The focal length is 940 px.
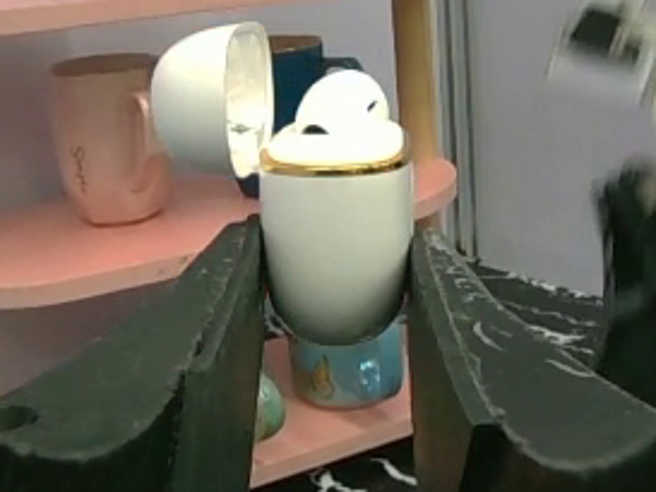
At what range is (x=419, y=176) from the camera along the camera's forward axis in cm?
71.5

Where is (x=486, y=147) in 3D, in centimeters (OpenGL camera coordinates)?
(18.4, 11.5, -108.2)

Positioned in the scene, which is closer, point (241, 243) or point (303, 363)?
point (241, 243)

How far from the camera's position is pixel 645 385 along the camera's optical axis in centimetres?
30.7

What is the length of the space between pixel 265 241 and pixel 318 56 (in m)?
0.54

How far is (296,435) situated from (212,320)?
2.022 feet

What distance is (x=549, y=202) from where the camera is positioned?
1036 millimetres

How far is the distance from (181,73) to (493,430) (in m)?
0.08

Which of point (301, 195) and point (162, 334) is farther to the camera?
point (301, 195)

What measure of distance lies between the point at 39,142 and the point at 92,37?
0.10 metres

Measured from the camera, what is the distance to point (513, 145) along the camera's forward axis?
3.444 feet

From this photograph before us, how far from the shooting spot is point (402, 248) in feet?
0.44

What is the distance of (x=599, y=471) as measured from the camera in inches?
1.73

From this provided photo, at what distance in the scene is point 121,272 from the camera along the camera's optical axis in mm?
591

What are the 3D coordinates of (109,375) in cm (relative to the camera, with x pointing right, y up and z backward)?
(-2.0, -1.2, -8.8)

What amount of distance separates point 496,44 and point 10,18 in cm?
62.7

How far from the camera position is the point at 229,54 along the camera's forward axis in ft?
0.43

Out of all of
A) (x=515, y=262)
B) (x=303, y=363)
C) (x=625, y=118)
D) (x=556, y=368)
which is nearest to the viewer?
(x=556, y=368)

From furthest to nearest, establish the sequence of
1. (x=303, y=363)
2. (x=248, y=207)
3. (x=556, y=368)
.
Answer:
(x=303, y=363)
(x=248, y=207)
(x=556, y=368)

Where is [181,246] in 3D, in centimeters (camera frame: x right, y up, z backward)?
(-9.5, 0.1, -61.7)

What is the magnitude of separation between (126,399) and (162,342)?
0.051ft

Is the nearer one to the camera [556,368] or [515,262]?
[556,368]

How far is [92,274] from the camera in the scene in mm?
584
